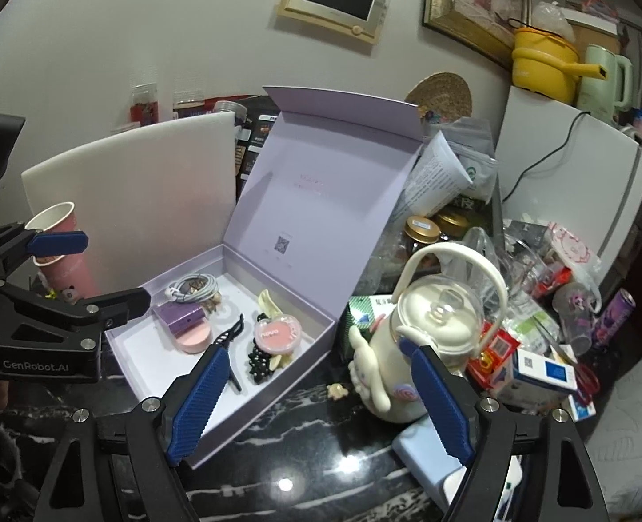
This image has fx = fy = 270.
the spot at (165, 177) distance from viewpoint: 305 mm
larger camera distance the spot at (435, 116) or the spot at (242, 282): the spot at (435, 116)
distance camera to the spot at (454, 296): 199 mm
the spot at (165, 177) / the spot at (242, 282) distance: 196 mm
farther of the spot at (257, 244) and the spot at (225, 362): the spot at (257, 244)
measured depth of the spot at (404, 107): 230 mm
